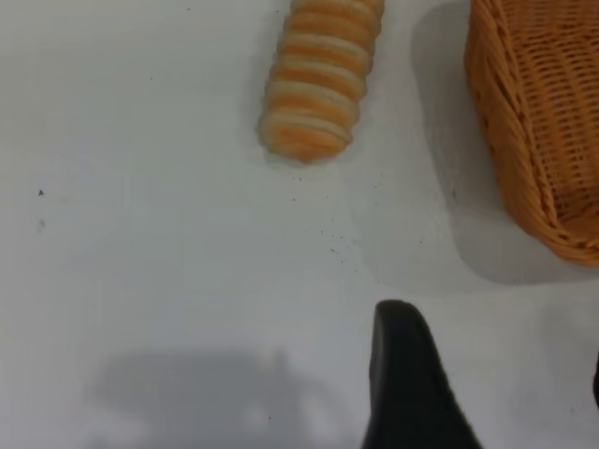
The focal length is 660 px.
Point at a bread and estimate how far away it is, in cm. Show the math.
Pixel: (324, 63)
Edge pixels: (278, 44), (369, 71)
Apparent size = √((369 - 278)² + (71 - 44)²) = 95 px
Actual size ≈ 6.3 cm
Distance from the camera = focal length × actual size / apparent size = 660 × 6.3 / 95 = 43.8 cm
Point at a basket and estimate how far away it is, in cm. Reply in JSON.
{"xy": [532, 41], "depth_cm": 47.2}
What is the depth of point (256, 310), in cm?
42.0
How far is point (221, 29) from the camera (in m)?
0.467
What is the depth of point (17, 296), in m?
0.415
